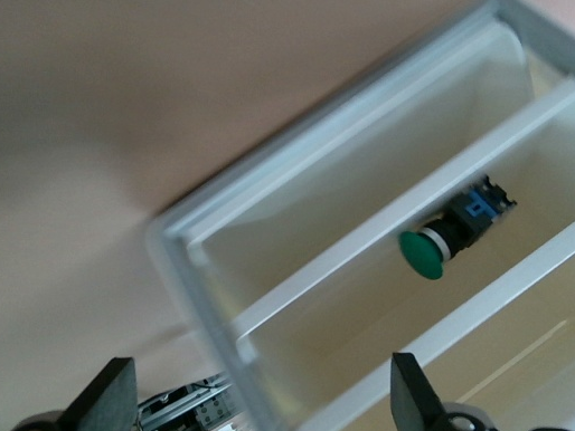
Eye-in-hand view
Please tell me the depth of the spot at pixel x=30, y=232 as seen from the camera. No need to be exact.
0.25 metres
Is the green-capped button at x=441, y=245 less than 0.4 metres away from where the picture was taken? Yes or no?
Yes
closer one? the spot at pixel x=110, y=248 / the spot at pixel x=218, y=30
The spot at pixel x=218, y=30
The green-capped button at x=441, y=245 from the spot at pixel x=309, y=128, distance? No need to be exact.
0.12 metres
